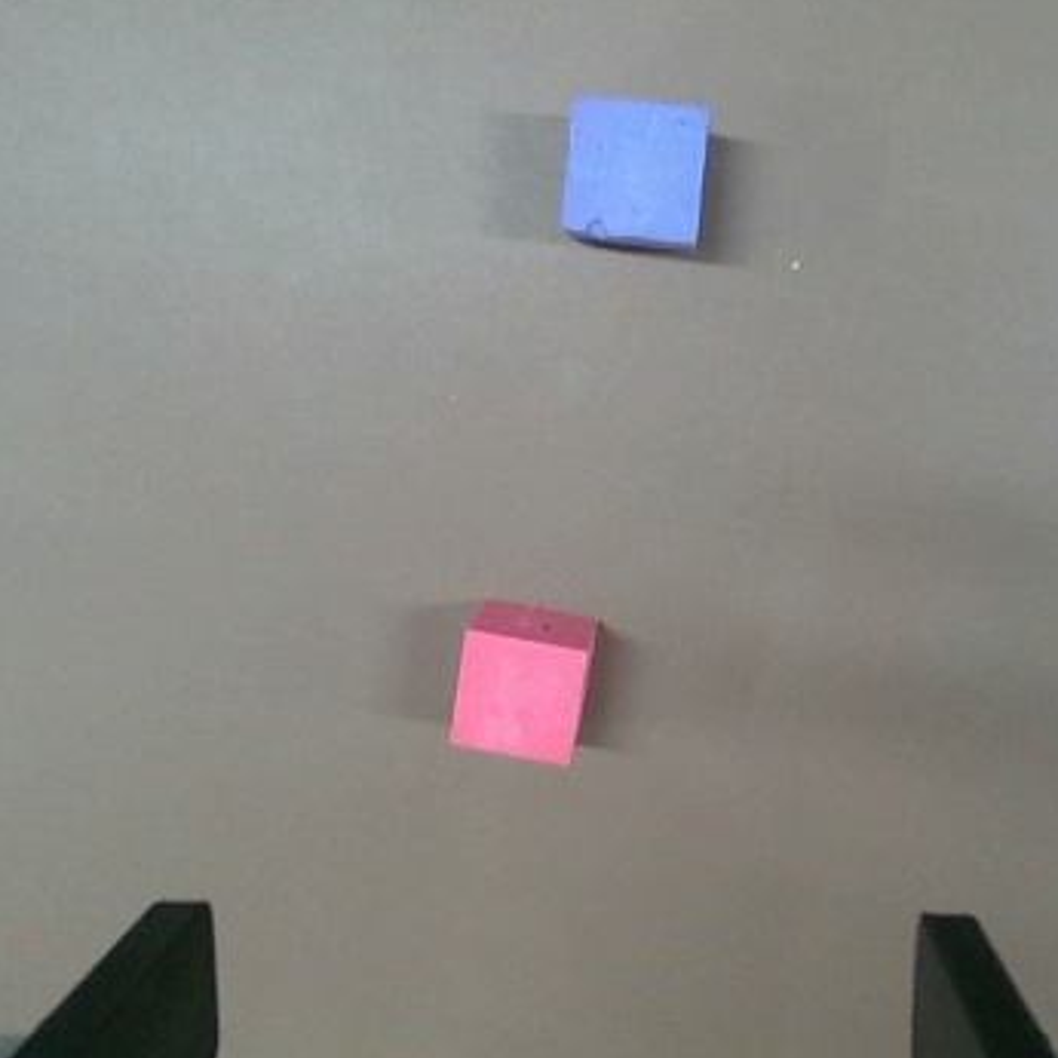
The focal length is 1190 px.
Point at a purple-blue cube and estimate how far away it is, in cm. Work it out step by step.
Location: (636, 179)
Endpoints: (629, 243), (642, 103)
Size in pixels = √((642 - 629)² + (243 - 103)²) = 141 px
Physical size ≈ 6.1 cm
Distance from the camera = focal length · physical size / size in pixels = 1190 · 6.1 / 141 = 51.5 cm
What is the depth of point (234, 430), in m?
0.611
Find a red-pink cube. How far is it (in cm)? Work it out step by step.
Location: (525, 654)
Endpoints: (461, 668), (584, 694)
Size in pixels = √((584 - 461)² + (694 - 668)²) = 126 px
Physical size ≈ 6.0 cm
Distance from the camera = focal length · physical size / size in pixels = 1190 · 6.0 / 126 = 56.7 cm
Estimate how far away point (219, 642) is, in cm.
63.1
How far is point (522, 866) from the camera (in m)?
0.647
